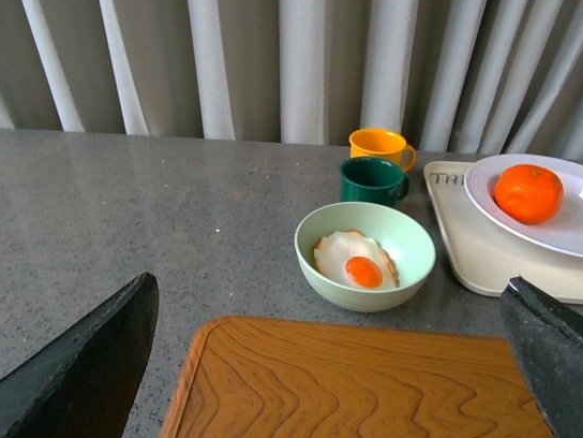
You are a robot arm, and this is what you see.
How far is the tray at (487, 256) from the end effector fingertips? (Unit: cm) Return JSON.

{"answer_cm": 42.8}

